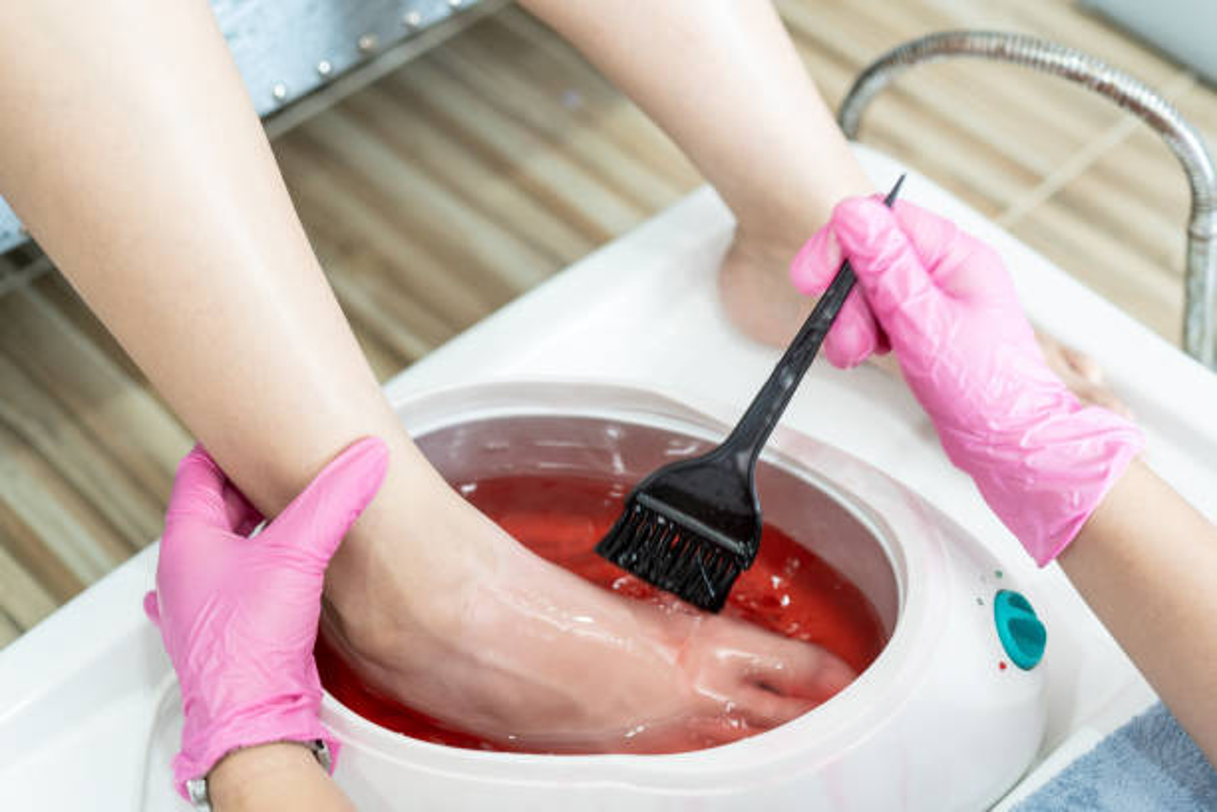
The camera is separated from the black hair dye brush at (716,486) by 815 millimetres.
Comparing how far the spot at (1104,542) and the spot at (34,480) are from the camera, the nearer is the spot at (1104,542).
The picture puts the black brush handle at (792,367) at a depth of 794 millimetres.
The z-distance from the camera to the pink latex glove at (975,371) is 830 millimetres.
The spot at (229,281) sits 761 millimetres from the camera.
